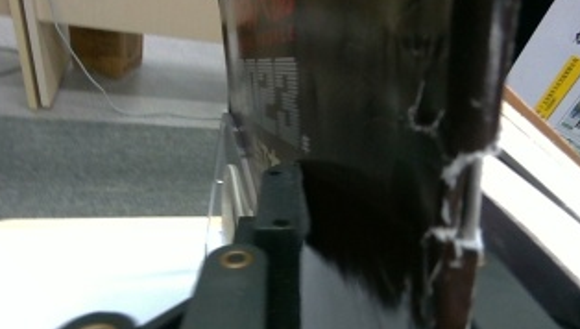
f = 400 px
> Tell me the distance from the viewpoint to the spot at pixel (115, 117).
59.1 in
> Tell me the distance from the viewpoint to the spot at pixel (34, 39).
50.7 in
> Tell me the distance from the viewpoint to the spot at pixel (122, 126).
57.8 in
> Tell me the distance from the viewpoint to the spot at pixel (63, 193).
46.1 in
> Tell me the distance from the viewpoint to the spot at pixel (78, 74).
65.5 in
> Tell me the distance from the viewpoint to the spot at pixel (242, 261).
2.9 in
